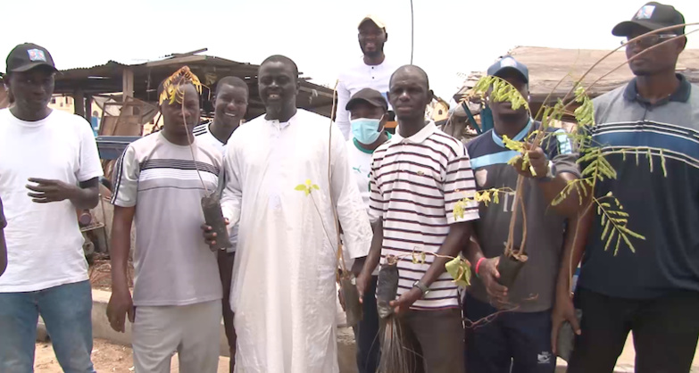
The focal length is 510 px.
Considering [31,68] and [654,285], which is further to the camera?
[31,68]

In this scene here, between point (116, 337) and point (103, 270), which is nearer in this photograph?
point (116, 337)

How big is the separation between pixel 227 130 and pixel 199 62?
6.63 metres

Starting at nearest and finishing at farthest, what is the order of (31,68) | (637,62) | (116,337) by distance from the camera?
(637,62), (31,68), (116,337)

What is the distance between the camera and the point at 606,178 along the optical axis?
251 cm

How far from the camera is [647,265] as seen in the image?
7.91 feet

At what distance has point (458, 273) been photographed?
2.34 m

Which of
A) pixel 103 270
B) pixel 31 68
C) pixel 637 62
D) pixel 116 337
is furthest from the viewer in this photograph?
pixel 103 270

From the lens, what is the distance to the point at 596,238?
8.49 feet

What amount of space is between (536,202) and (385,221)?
77cm

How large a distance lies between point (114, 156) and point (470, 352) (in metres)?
6.24

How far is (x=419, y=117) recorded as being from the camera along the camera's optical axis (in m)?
2.71

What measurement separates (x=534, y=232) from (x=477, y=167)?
0.44 metres

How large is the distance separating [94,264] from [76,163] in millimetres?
5309

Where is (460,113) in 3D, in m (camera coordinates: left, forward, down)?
(-1.16, 5.36, -0.76)

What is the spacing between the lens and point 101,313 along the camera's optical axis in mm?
5324

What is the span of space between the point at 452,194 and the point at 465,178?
108 mm

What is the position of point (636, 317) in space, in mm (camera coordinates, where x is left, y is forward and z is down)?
(-1414, 2527, 646)

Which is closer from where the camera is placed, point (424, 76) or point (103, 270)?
point (424, 76)

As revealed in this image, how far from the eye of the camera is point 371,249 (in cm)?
283

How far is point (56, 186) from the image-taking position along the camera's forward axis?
2775 mm

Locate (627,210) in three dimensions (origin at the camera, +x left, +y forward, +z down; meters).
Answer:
(-1.33, 2.45, 0.11)

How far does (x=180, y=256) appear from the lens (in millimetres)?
2785
